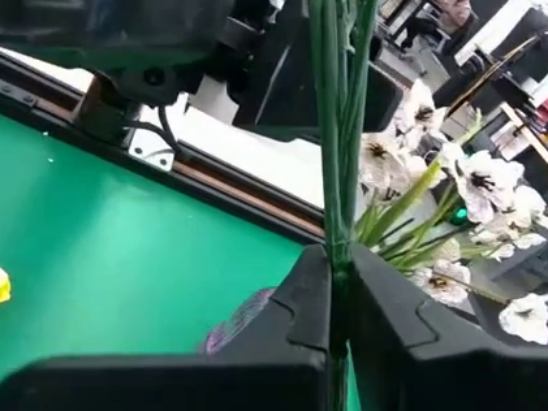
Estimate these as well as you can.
Which object, pixel (542, 33) or pixel (22, 29), has more distance to the camera?
Options: pixel (542, 33) | pixel (22, 29)
Answer: pixel (542, 33)
Find which of pixel (527, 112) and pixel (242, 165) lies farther from the camera.
Options: pixel (242, 165) | pixel (527, 112)
Answer: pixel (527, 112)
Pixel (339, 273) — depth?
Options: 92 millimetres | 53 millimetres | 160 millimetres
Answer: 92 millimetres
Which sits further from the lens, pixel (165, 262) or pixel (221, 128)?
Options: pixel (221, 128) | pixel (165, 262)
Answer: pixel (221, 128)
